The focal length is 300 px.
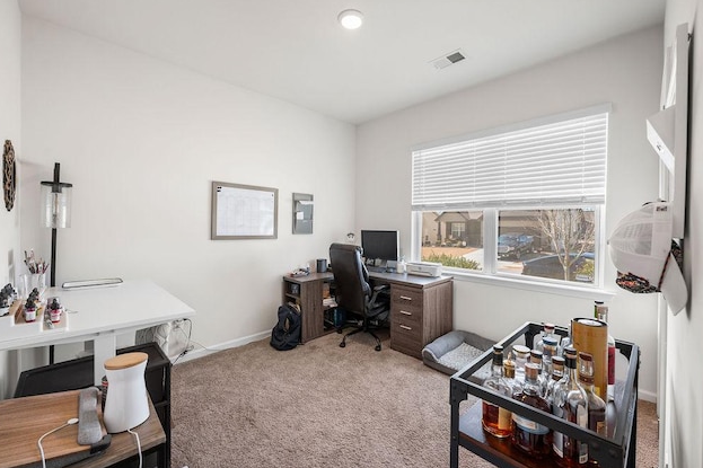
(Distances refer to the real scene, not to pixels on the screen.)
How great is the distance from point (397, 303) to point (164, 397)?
2120 millimetres

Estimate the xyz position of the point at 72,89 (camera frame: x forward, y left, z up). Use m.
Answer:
(2.24, 2.11, 1.10)

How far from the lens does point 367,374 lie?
257 centimetres

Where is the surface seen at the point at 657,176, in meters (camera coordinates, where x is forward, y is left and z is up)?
(2.14, -2.21, 0.42)

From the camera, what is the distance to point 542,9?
2007mm

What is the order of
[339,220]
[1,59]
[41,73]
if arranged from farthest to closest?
[339,220] → [41,73] → [1,59]

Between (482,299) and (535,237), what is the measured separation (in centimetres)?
78

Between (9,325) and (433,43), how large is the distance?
3.03 metres

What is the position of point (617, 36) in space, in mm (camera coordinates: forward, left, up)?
(2274, -2046, 1517)

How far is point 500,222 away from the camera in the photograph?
300cm

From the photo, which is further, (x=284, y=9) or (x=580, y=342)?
(x=284, y=9)

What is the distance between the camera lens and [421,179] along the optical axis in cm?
359

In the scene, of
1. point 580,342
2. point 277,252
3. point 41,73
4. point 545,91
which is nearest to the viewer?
point 580,342

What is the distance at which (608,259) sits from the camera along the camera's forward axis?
236 centimetres

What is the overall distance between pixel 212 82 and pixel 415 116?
227 cm

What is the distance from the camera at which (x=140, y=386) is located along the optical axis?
92cm

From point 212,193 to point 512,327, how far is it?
320 centimetres

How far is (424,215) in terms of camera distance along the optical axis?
364 centimetres

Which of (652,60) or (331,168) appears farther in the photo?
(331,168)

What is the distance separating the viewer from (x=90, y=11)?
206 centimetres

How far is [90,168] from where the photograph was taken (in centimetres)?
232

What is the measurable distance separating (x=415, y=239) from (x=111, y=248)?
3.04 metres

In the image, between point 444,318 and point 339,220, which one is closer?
point 444,318
